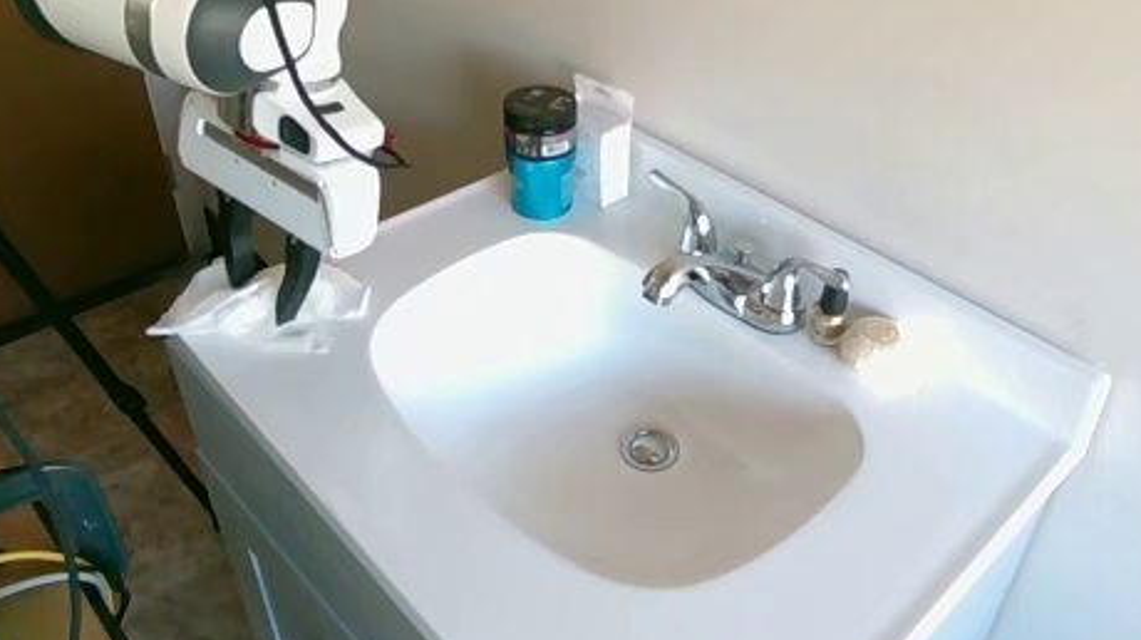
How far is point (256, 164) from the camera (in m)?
0.75
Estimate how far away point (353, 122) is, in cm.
71.3
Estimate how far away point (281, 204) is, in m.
0.75
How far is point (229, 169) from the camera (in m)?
0.77
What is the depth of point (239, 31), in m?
0.59
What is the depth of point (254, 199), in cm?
76.3
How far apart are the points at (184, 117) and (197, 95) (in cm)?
2.9
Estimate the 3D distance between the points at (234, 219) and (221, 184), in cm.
3.2
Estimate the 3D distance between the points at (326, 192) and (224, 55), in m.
0.14
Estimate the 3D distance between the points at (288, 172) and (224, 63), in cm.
14.9
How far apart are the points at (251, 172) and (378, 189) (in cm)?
10.8
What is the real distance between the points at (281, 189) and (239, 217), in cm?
8.4
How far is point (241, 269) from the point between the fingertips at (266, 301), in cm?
3.6
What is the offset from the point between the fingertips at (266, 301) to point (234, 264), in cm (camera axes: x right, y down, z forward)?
-2.5, -3.2, -0.6
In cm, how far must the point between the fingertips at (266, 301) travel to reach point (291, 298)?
5.3
